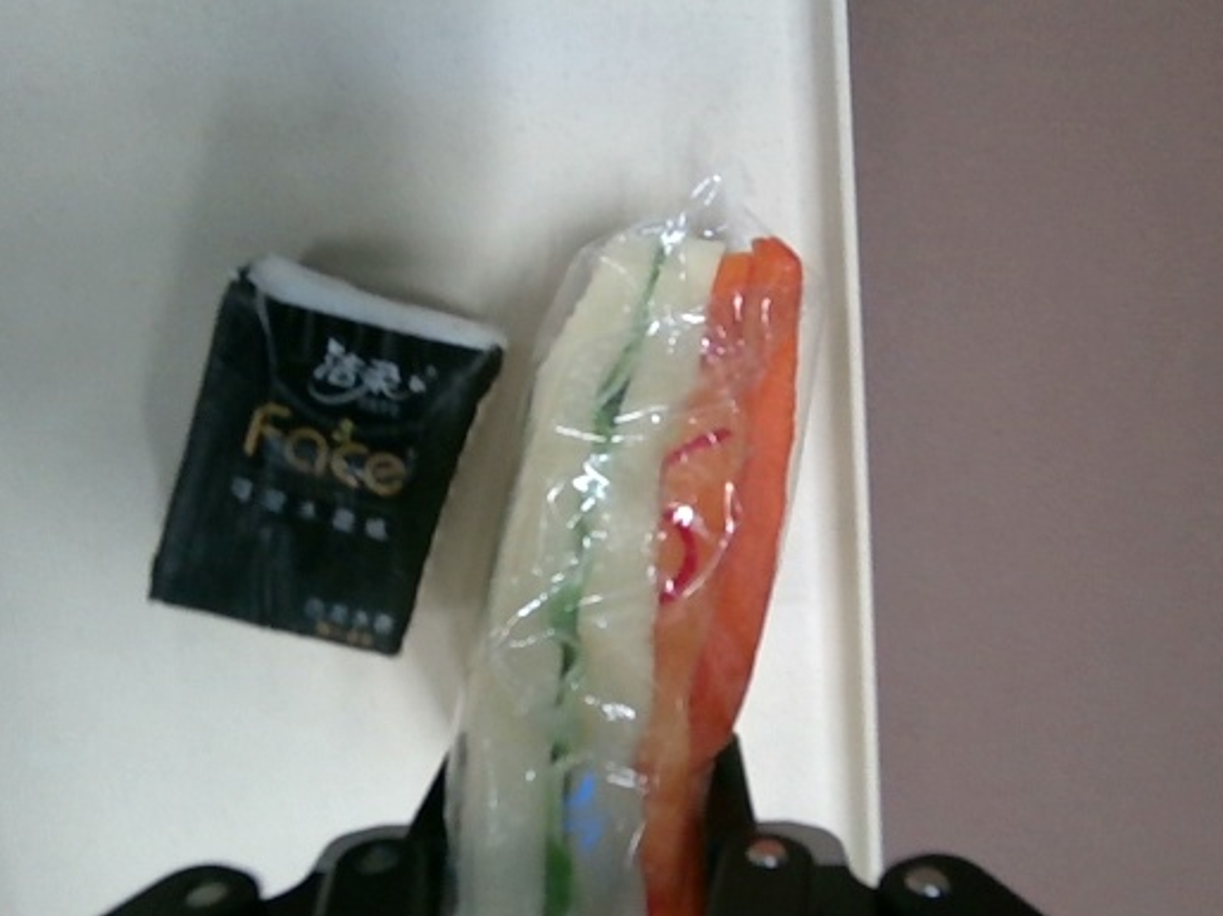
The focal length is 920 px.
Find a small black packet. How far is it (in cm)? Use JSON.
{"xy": [320, 469], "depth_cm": 18.4}
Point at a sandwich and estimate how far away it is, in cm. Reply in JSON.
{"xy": [629, 600], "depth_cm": 14.2}
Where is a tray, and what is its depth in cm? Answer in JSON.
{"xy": [103, 101], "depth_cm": 18.9}
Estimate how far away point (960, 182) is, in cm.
23.0
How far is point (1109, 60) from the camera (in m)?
0.231
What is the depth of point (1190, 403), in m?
0.256
